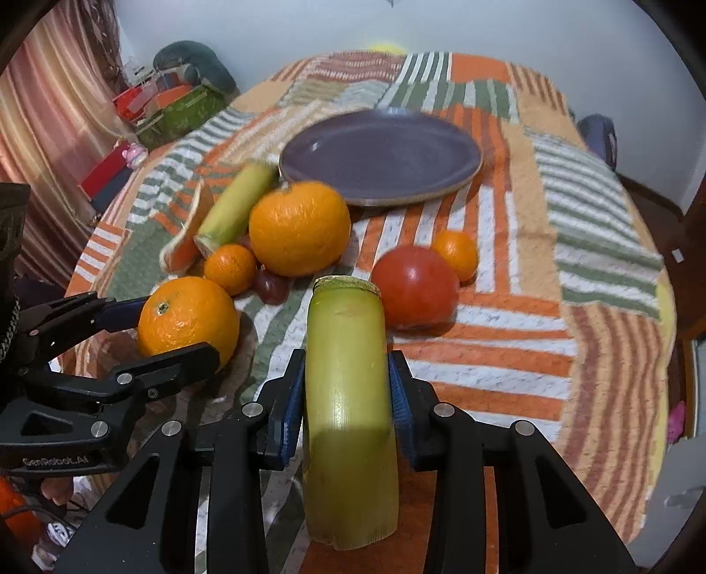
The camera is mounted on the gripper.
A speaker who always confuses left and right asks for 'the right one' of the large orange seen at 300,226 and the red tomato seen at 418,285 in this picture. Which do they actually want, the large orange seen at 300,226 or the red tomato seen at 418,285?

the large orange

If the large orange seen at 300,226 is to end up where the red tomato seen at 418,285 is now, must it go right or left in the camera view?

right

